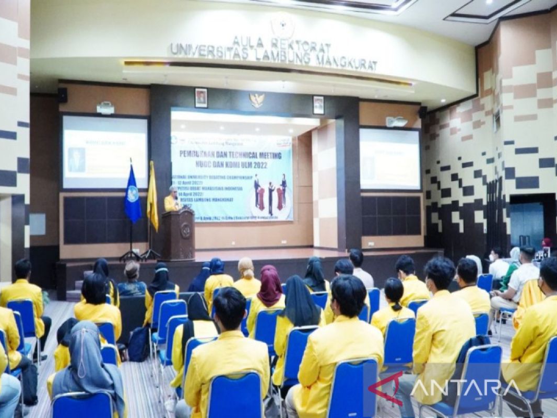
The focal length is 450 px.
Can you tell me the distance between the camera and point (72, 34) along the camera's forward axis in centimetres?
789

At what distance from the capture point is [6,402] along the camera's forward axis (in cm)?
261

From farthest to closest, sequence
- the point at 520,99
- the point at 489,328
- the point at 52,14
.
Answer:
the point at 520,99
the point at 52,14
the point at 489,328

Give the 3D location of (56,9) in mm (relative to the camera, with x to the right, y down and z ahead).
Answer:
(-3950, -3536, 7860)

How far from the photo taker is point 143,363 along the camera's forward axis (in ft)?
15.3

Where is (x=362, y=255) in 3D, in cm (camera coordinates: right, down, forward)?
(99, 55, 532)

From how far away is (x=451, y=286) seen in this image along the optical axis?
6.53m

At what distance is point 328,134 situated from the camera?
38.4 ft

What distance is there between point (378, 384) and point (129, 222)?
27.0 ft

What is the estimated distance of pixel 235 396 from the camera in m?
2.00

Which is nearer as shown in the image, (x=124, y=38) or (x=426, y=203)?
(x=124, y=38)

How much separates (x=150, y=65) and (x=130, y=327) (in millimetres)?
5494

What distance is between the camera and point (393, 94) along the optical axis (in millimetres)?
10757

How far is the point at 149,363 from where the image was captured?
4.68 meters

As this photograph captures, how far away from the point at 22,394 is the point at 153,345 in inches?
60.5

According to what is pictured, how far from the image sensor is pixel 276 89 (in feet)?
33.5

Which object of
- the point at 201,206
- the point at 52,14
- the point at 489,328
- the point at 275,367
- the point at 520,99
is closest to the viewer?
the point at 275,367

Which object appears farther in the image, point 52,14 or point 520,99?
point 520,99

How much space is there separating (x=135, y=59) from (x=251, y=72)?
2.21 metres

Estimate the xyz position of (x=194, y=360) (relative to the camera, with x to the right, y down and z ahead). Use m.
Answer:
(-0.38, 0.69, 2.02)

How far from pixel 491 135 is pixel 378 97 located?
2.80 metres

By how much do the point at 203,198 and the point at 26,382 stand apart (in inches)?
331

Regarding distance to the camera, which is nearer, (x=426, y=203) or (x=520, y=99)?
(x=520, y=99)
